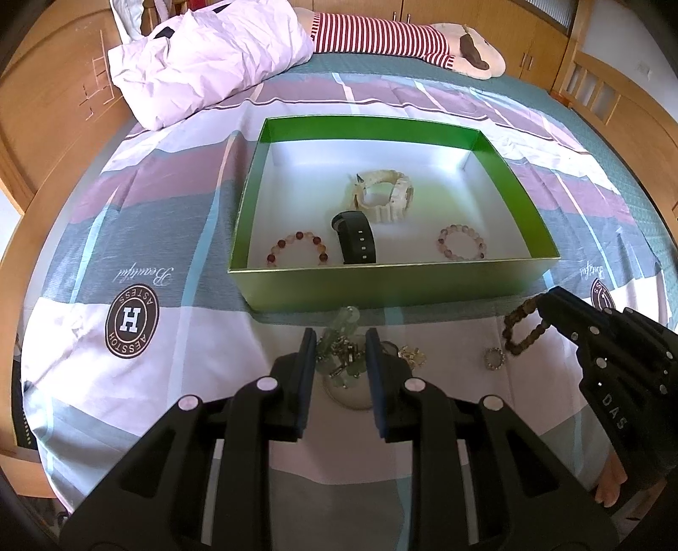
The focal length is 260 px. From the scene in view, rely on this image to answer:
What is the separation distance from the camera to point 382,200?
0.29 m

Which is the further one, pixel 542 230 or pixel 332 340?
pixel 542 230

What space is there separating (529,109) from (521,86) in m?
0.60

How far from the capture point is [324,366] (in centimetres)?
12.1

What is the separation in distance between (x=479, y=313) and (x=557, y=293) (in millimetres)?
101

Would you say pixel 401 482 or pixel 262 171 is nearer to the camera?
pixel 401 482

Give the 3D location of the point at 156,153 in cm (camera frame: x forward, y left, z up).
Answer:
(33.4, 31.3, 20.0)

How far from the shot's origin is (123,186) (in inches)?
11.68

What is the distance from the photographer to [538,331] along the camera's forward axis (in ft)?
0.48

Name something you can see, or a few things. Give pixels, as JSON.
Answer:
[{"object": "pale green bracelet", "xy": [343, 348]}, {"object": "black band", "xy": [354, 237]}, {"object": "brown bead bracelet", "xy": [523, 331]}, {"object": "cream watch", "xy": [384, 195]}]

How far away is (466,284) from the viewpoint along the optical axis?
19.5 centimetres

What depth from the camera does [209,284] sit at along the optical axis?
0.749 ft

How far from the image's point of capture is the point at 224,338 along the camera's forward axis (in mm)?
203

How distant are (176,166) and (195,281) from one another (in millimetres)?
224

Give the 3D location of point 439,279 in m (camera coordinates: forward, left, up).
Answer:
(0.183, -0.074, -0.007)

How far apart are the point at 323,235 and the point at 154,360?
209mm

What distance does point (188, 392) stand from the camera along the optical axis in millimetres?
175

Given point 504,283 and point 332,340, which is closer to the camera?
point 332,340
